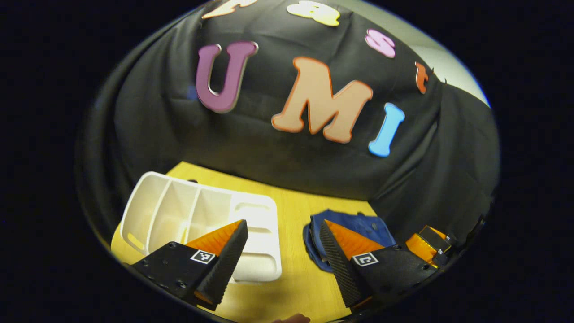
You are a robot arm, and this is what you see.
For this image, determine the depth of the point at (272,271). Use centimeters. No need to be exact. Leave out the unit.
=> 20
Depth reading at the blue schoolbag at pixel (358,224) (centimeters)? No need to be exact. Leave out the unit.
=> 49
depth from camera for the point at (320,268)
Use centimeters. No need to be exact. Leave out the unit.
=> 34
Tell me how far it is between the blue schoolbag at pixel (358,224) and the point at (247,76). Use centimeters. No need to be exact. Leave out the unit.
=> 76
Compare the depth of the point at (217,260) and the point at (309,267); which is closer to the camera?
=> point at (217,260)
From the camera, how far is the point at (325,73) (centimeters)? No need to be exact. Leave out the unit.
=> 39
